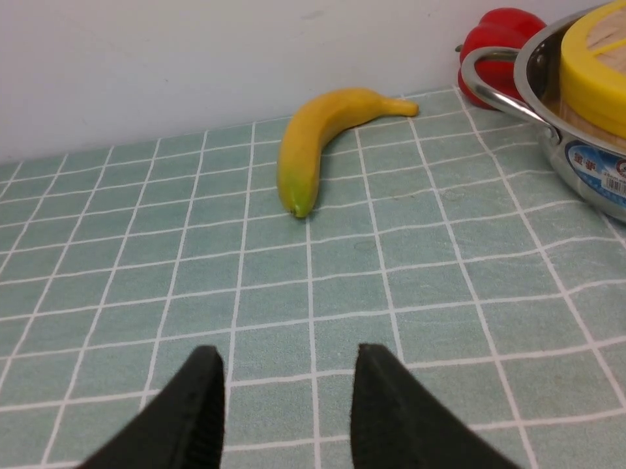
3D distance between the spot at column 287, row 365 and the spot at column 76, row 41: 33.9 centimetres
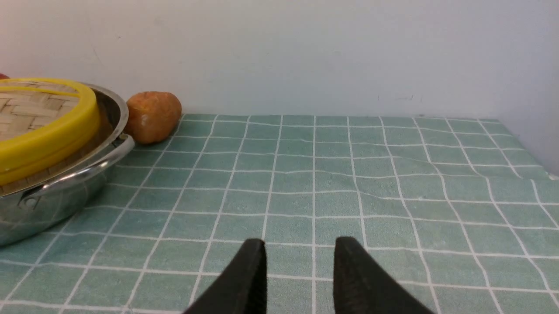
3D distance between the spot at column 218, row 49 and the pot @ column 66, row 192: 28.6 centimetres
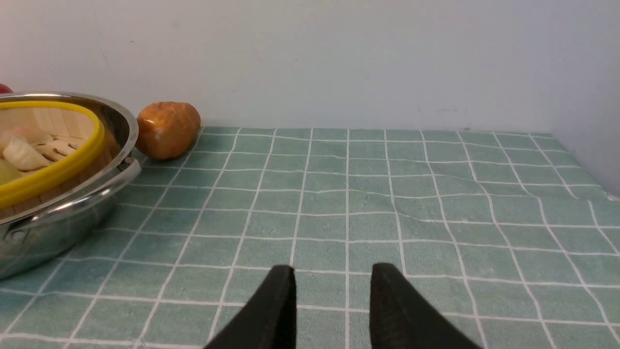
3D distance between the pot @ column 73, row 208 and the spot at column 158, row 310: 10.2 centimetres
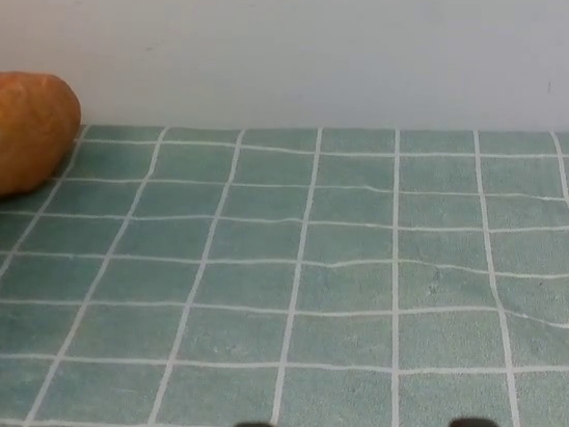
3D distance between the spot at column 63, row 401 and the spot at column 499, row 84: 33.0 centimetres
